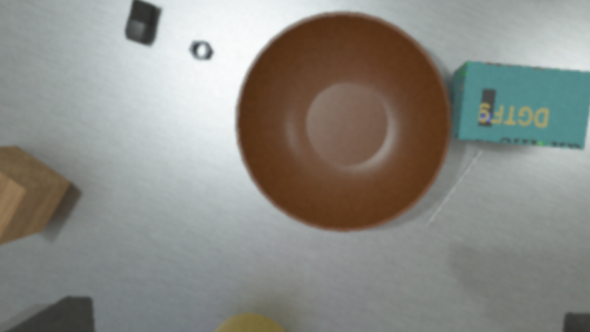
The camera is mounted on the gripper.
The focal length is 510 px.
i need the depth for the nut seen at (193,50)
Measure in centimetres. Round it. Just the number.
46

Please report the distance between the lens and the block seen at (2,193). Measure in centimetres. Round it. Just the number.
44

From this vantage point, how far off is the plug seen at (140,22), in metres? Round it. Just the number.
0.45

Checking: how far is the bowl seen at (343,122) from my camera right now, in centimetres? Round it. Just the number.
44

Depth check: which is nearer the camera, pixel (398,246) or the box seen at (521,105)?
box seen at (521,105)

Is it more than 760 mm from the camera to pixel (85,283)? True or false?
false

